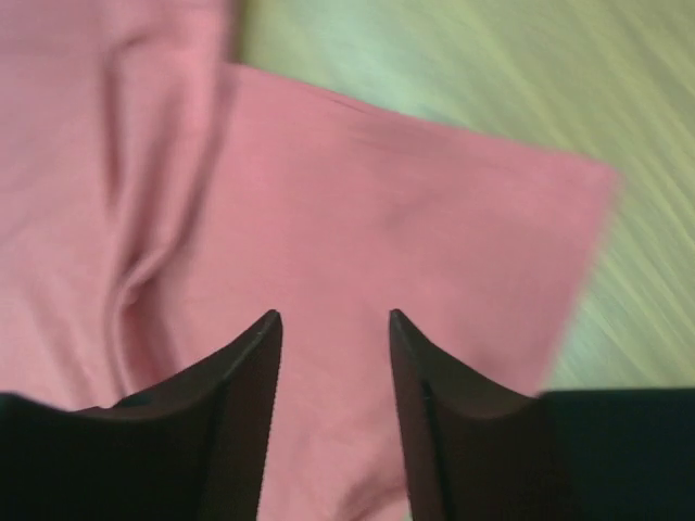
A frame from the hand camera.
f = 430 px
> Looking at this photo, what's the depth of the spot at pixel (291, 499) (millimetres)? Answer in JSON.
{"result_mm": 278}
> Is the spot at pixel (312, 38) in front of the spot at pixel (29, 165), as seen from the camera? Answer in JSON.
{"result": true}
> Does the spot at pixel (667, 259) lie beyond 270 mm of the camera? Answer in JSON.
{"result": false}
